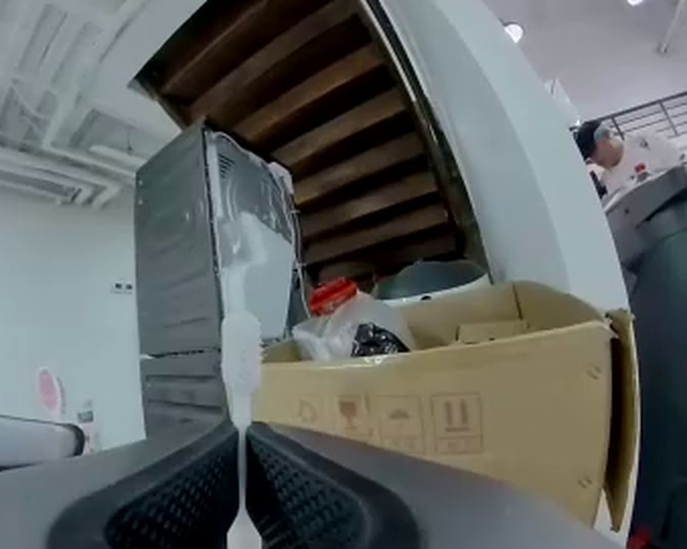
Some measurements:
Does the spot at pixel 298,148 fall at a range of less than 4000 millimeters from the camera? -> Yes.
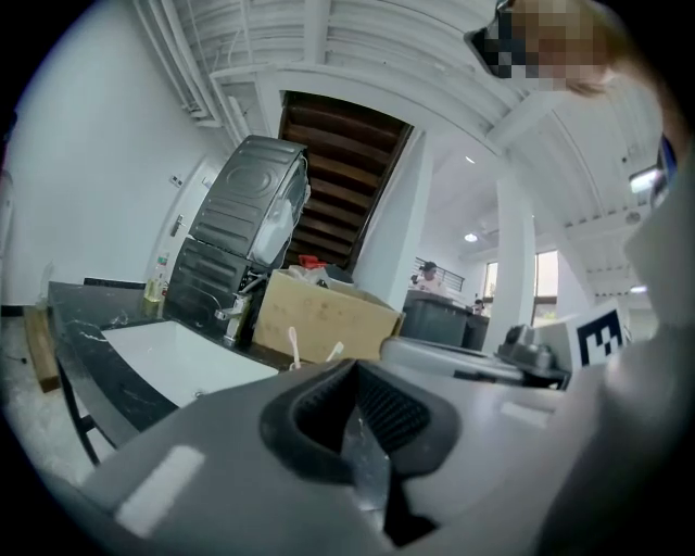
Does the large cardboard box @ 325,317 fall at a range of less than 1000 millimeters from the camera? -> Yes.
